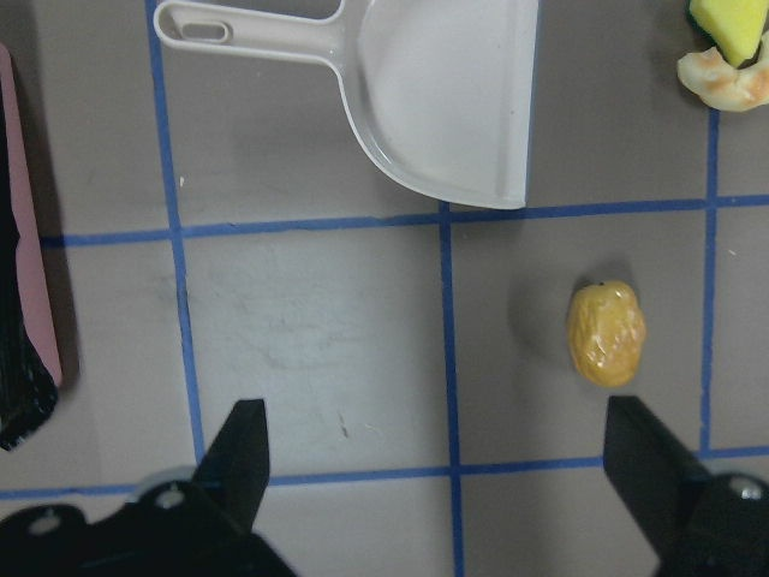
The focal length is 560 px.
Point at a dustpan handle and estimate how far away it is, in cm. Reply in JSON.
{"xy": [196, 27], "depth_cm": 46.0}
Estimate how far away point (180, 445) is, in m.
0.506
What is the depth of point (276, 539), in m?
0.510
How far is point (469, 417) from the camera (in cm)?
50.8
